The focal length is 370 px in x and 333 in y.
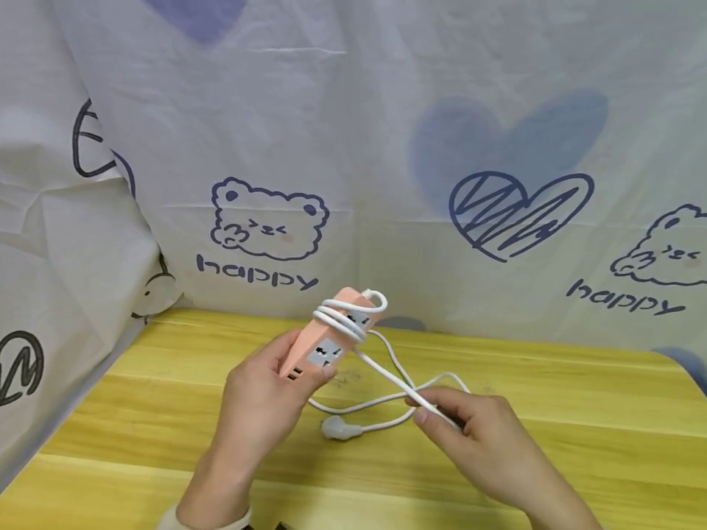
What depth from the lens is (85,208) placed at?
49.9cm

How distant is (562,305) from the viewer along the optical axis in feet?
2.08

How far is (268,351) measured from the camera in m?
0.38

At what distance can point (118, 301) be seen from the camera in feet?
1.99

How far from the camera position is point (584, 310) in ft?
2.09

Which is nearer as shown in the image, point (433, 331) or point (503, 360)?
point (503, 360)

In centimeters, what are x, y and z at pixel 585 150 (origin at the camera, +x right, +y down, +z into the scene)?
(28.3, -15.5, 44.3)

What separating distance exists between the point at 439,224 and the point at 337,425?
350 mm

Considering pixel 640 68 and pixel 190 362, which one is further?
pixel 190 362

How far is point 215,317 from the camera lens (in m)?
0.74

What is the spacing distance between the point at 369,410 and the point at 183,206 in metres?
0.44

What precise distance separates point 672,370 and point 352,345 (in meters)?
0.64

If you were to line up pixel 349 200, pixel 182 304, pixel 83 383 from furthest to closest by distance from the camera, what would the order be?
1. pixel 182 304
2. pixel 83 383
3. pixel 349 200

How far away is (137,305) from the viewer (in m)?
0.68

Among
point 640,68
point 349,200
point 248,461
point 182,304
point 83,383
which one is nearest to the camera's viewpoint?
point 248,461

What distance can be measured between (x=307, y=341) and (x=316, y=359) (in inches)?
0.96

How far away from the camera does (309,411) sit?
0.56 m

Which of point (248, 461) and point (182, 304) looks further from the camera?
point (182, 304)

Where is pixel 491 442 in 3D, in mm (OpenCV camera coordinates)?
(113, 161, 299)

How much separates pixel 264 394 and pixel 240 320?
1.384ft

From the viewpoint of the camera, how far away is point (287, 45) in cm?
40.2

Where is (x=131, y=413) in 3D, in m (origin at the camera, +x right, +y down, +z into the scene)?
(-0.334, 0.249, 0.567)

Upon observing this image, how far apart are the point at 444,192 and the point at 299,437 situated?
430 mm
